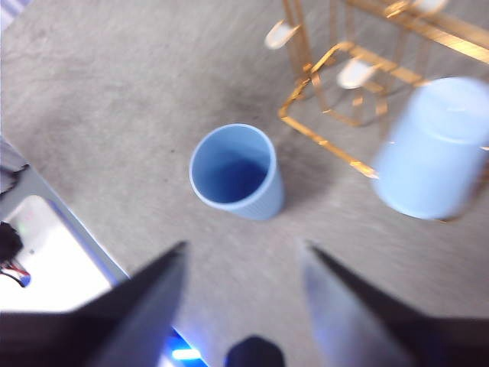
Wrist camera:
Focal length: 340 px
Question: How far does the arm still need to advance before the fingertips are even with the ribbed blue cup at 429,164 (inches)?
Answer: approx. 5.3in

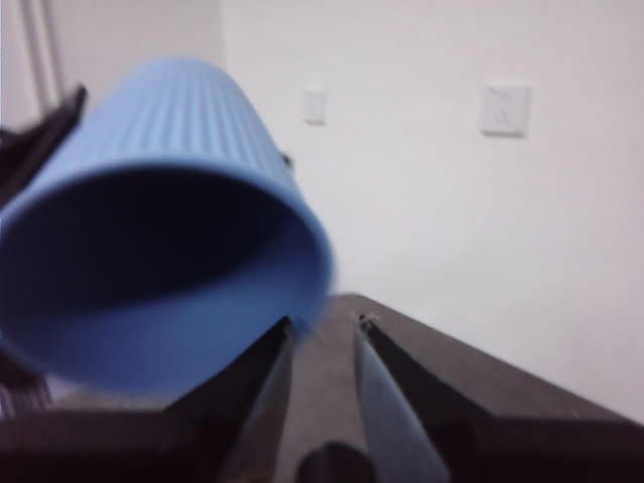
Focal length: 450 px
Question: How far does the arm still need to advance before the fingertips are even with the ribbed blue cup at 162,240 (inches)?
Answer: approx. 2.9in

